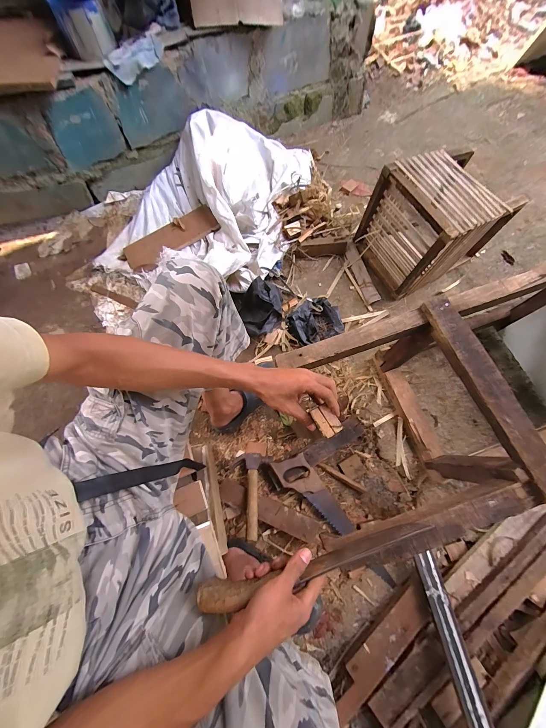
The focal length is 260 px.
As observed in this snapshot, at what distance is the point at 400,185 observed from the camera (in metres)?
0.77

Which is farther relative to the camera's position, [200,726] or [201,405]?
[201,405]

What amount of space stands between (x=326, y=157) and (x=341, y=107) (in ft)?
1.18

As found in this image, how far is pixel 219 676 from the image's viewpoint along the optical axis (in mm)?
273

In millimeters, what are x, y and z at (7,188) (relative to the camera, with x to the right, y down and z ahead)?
(-1011, -668, 988)

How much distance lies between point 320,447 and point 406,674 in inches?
19.85

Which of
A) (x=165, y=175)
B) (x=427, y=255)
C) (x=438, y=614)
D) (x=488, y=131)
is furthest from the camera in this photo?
(x=488, y=131)

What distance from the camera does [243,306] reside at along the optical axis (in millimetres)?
932

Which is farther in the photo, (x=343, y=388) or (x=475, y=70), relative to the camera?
(x=475, y=70)

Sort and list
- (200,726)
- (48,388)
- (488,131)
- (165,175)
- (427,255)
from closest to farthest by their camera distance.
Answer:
1. (200,726)
2. (427,255)
3. (48,388)
4. (165,175)
5. (488,131)

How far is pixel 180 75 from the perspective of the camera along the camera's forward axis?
1.00m

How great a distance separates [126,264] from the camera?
1.01 m

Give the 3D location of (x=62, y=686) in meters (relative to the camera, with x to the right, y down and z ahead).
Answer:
(-0.206, 0.315, 0.254)

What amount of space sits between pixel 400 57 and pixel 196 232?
1.76 meters

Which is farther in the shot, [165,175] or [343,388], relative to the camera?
[165,175]

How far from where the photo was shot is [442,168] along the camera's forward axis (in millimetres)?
815

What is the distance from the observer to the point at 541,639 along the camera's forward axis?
0.58m

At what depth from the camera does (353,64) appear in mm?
1240

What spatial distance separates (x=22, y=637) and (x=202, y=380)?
11.41 inches

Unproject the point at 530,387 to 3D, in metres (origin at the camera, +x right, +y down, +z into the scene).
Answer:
(0.841, 0.077, 0.848)

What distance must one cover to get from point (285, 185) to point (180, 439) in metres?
1.08

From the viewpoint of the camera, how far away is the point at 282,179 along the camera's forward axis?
1.07 m

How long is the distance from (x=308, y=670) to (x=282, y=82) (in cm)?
192.8
